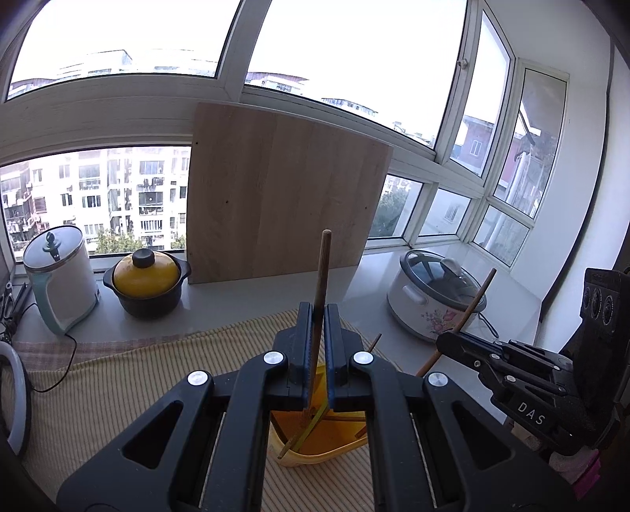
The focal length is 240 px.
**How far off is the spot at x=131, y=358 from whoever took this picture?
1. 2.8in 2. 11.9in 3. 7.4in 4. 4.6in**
2

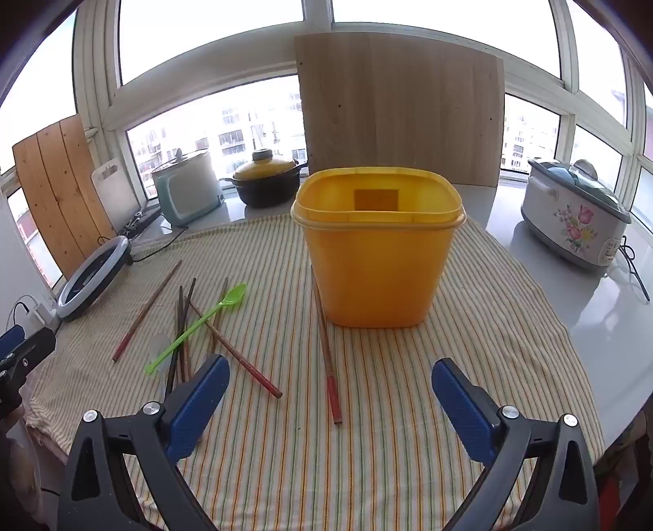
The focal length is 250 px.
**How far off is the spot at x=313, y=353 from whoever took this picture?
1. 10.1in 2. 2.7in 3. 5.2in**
1

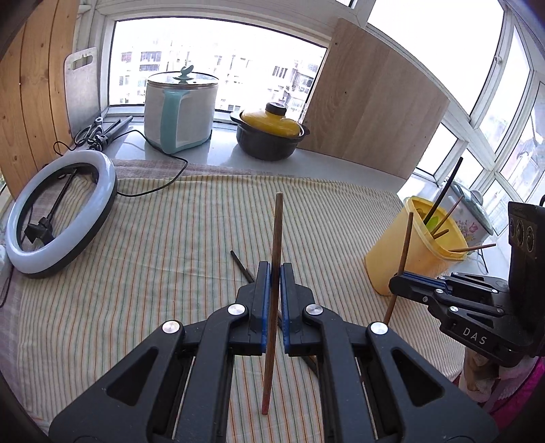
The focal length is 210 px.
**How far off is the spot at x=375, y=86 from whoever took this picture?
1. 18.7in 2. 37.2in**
1

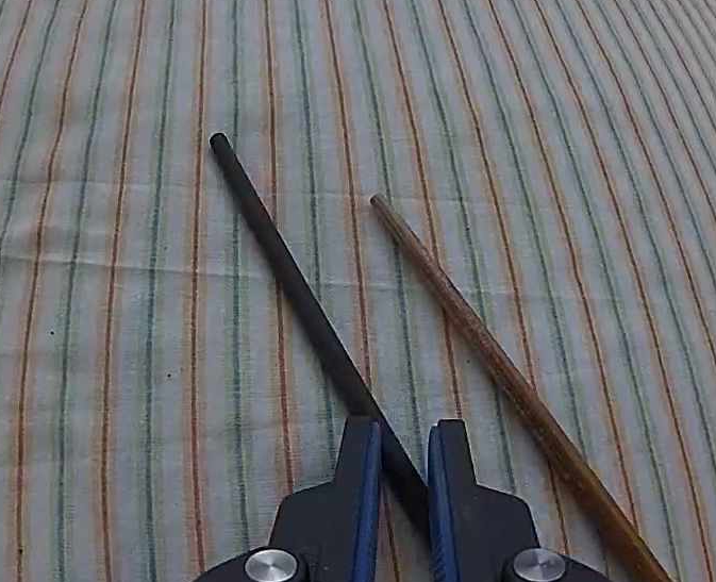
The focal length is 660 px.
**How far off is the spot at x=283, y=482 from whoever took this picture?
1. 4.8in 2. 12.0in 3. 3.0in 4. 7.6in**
1

